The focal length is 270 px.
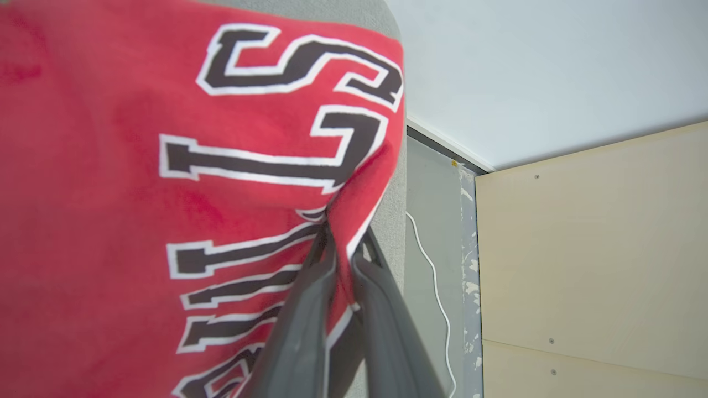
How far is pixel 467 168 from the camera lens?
940 millimetres

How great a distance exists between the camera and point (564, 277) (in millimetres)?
728

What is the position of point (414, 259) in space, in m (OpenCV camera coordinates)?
(0.157, 0.108, 0.711)

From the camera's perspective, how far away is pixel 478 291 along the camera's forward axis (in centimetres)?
87.7

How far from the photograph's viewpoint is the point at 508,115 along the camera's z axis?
0.66 m

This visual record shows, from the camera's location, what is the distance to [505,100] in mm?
607

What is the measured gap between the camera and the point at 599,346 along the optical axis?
642mm

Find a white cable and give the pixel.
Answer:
[437,293]

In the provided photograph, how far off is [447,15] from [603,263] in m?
0.70

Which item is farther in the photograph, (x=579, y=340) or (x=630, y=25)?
(x=579, y=340)

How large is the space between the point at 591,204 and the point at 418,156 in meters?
0.48

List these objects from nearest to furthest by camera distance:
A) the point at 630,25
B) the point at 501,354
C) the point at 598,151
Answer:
1. the point at 630,25
2. the point at 598,151
3. the point at 501,354

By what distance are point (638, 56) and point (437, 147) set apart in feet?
1.51

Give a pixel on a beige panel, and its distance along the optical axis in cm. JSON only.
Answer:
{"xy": [597, 249], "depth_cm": 68.2}

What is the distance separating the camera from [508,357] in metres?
0.79

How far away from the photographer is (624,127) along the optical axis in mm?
641

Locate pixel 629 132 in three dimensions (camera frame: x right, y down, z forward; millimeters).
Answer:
(696, -218, 654)

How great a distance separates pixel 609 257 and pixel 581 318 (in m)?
0.17

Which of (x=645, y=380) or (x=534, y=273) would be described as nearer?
(x=645, y=380)
